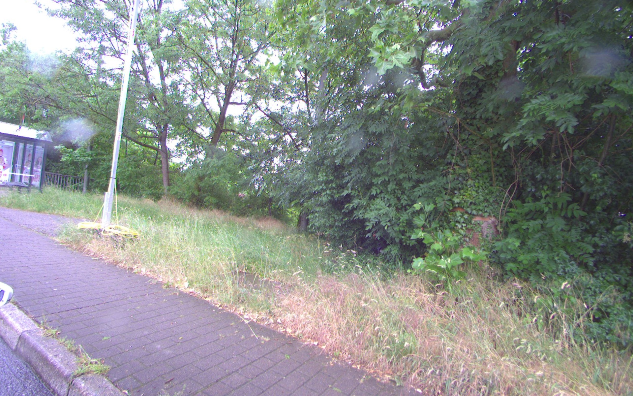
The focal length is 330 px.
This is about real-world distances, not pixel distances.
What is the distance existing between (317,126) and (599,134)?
3.45 metres

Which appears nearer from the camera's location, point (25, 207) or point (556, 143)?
point (556, 143)

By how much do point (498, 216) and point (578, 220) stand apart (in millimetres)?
784

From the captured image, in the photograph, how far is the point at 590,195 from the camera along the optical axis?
3523 millimetres

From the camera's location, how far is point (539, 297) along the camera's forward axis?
3483mm

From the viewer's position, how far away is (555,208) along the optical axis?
3.67 metres

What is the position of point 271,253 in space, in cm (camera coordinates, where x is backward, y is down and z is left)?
(-668, 93, 95)

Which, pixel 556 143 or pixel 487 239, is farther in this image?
pixel 487 239

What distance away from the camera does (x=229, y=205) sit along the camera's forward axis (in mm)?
16562

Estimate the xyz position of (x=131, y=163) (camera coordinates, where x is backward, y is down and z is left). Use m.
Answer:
(-16.29, -2.11, 9.34)

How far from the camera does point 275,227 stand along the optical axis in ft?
46.2

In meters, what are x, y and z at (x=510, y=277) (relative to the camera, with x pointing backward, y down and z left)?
(-3.93, 0.82, -2.33)

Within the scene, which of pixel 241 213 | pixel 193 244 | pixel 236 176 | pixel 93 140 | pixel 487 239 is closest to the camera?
pixel 487 239

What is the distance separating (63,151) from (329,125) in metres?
17.0

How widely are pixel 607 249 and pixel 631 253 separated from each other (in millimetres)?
195

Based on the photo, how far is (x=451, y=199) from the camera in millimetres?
4121

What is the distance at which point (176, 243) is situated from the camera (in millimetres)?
6298

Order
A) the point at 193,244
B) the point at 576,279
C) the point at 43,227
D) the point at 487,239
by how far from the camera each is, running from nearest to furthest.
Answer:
the point at 576,279
the point at 487,239
the point at 193,244
the point at 43,227

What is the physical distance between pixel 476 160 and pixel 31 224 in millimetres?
10070

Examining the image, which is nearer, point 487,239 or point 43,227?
point 487,239

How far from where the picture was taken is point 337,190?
546cm

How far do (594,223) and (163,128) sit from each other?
15.4 m

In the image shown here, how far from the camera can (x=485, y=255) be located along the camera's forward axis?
136 inches
